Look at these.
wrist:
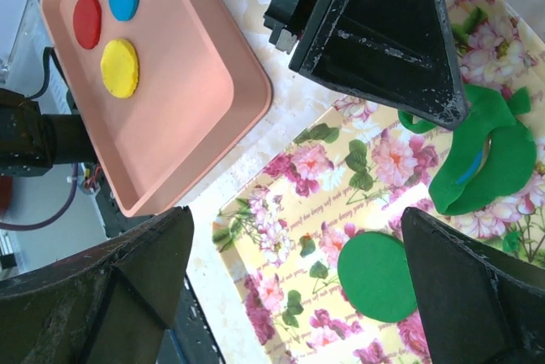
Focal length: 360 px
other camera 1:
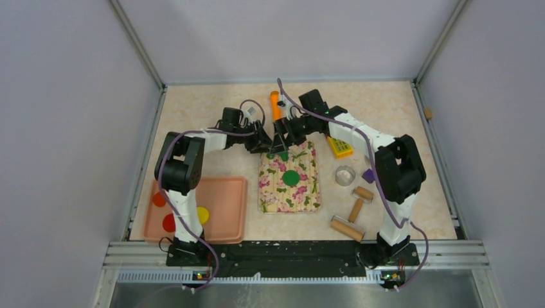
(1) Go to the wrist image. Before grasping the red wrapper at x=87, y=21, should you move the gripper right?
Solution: No
